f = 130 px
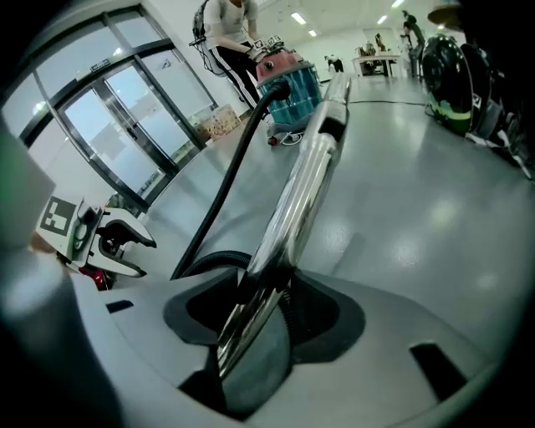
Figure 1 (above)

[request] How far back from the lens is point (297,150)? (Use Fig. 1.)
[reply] About 56.3cm
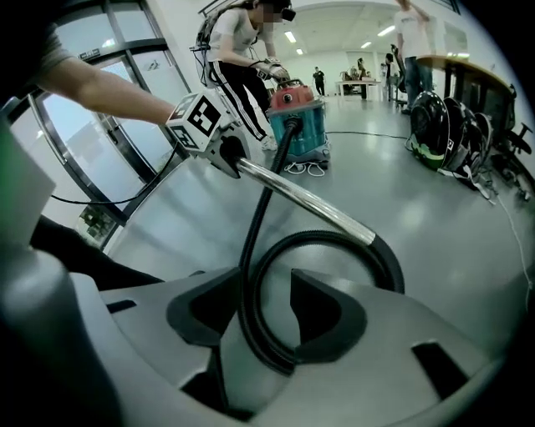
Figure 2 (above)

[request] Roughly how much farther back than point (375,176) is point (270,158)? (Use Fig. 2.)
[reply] About 43.9cm
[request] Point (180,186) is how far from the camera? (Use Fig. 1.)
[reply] About 130.7cm
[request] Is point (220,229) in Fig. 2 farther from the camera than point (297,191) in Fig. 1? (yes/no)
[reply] Yes
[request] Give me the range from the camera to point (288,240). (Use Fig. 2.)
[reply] About 44.9cm
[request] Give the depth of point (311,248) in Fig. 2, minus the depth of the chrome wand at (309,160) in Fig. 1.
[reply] 32.5cm
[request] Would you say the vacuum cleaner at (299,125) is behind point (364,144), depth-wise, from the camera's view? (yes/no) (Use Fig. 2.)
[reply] No
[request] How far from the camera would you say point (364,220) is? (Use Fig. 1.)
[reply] About 24.6cm
